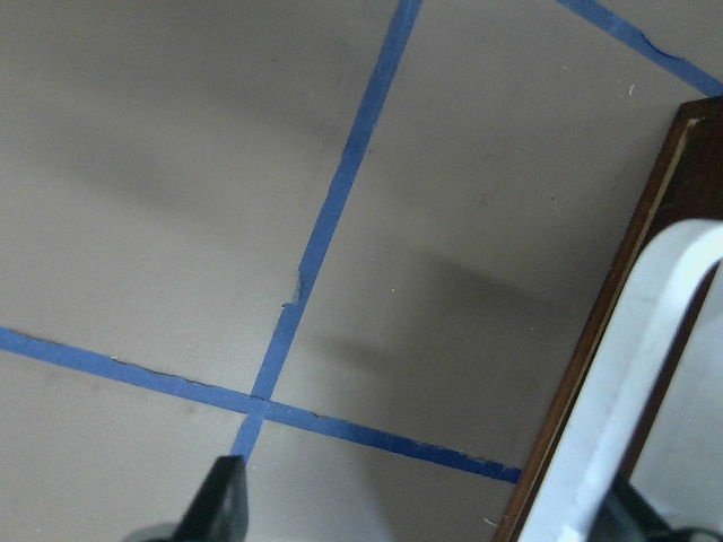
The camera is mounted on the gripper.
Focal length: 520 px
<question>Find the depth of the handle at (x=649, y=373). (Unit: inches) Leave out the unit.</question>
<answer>5.6</answer>
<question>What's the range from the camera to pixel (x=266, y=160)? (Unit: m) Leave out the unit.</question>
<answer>0.238</answer>
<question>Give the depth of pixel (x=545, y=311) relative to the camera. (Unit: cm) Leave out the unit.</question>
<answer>28.9</answer>
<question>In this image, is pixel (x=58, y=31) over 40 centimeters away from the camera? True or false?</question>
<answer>False</answer>
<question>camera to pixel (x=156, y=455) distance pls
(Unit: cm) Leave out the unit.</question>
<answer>25.1</answer>
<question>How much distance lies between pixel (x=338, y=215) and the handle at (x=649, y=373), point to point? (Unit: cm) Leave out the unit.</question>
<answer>15.1</answer>
